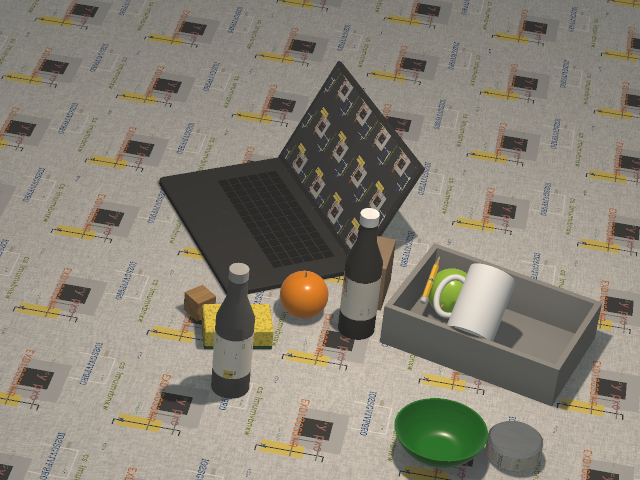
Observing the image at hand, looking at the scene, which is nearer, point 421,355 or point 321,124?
point 421,355

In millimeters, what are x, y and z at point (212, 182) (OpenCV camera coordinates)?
(-190, -102, 3658)

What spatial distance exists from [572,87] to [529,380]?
0.955 meters

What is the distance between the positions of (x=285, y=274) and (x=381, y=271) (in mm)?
224

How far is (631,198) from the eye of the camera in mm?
3750

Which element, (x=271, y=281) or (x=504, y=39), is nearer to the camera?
(x=271, y=281)

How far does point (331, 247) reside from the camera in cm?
353.3

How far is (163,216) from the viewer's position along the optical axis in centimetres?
358.4

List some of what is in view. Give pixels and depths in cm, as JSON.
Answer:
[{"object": "block", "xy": [197, 301], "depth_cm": 334.2}, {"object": "bottle", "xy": [361, 280], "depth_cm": 328.5}]

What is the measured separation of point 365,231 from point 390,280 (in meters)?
0.256

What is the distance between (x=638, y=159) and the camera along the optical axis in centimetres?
385.6

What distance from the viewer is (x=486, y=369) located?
3.285 m

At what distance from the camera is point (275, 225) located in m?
3.568

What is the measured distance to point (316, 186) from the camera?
11.906 feet

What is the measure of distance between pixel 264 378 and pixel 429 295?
326mm

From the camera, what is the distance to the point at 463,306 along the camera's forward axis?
328.1cm

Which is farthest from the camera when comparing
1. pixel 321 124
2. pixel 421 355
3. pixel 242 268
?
pixel 321 124

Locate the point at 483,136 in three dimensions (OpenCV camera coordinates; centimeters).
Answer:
(30.6, -19.4, 387.4)
